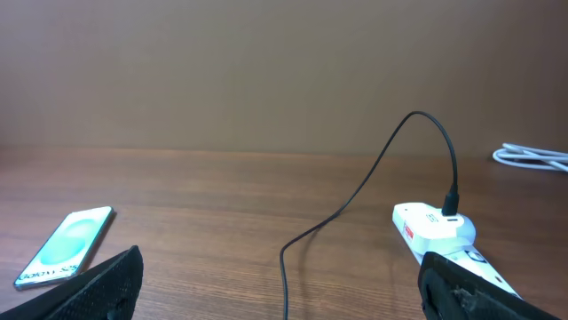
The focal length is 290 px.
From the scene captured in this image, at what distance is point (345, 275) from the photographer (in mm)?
321

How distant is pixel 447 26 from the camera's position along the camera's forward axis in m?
0.487

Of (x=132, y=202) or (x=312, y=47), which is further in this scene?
(x=312, y=47)

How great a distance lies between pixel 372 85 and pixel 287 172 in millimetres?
233

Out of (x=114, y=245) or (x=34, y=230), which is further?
(x=34, y=230)

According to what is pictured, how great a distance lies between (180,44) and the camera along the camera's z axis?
0.583m

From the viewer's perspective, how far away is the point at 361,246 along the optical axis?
0.360 meters

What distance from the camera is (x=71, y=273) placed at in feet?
1.094

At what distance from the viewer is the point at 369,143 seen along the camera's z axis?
60.4 cm

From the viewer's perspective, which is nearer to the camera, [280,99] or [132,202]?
[132,202]

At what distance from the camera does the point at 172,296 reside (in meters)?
0.305

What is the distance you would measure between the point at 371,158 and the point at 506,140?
0.256 m

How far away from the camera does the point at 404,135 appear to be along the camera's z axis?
1.915 ft

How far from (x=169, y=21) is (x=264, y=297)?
0.535 meters

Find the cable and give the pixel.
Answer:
(368, 176)

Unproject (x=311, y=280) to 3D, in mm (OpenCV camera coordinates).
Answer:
(34, 134, 316)

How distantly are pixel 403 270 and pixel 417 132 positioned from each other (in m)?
0.339

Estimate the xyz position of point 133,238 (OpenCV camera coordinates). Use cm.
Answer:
(-20.4, 11.0, 39.6)
